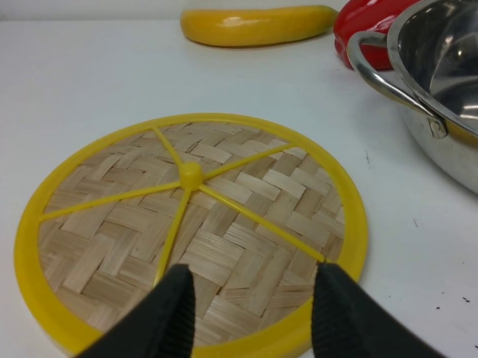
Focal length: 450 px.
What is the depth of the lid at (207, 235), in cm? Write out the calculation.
Real size ≈ 21.3 cm
Edge pixels: (18, 235), (366, 235)
Size in the image = 366 - 18 = 348 px
Distance = focal length · real size / size in the image = 450 · 21.3 / 348 = 27.5 cm
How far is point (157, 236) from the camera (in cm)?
26.3
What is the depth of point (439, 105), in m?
0.280
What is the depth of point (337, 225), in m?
0.281
